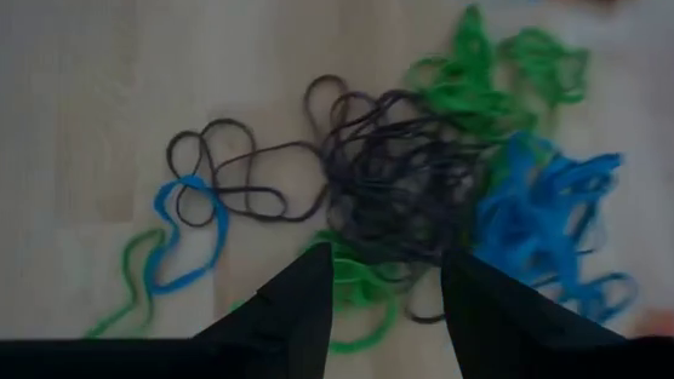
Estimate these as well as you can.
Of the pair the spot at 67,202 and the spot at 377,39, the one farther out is the spot at 377,39.
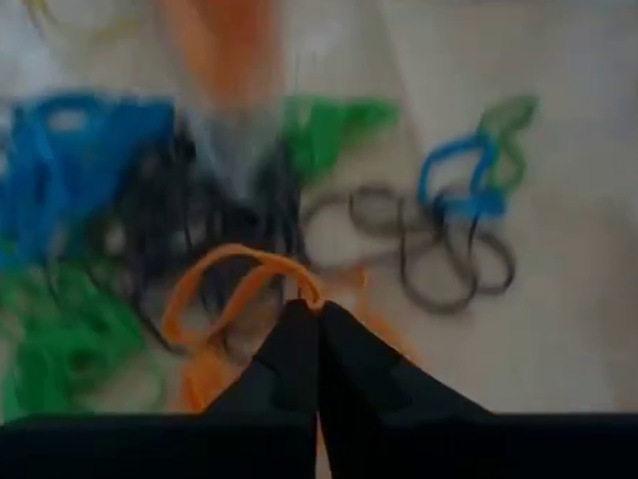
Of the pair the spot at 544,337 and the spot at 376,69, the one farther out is the spot at 376,69.
